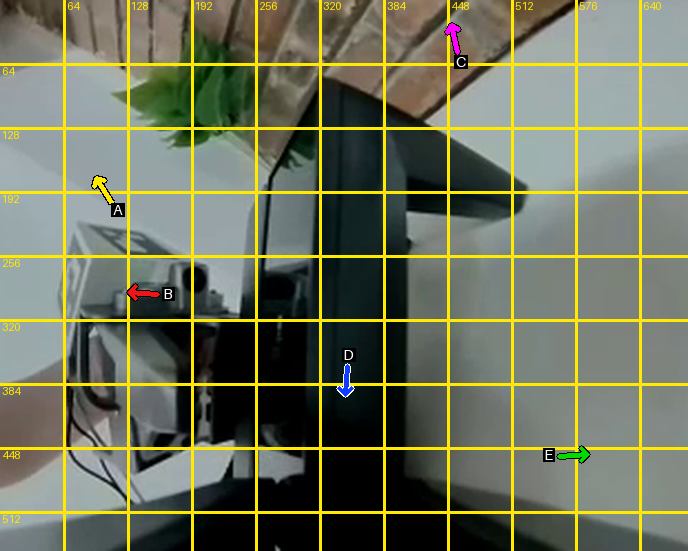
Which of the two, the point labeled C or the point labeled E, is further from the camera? point labeled C
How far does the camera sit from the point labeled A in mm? 420
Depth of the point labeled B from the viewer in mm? 174
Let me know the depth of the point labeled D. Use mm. 80
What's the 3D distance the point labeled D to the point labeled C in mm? 321
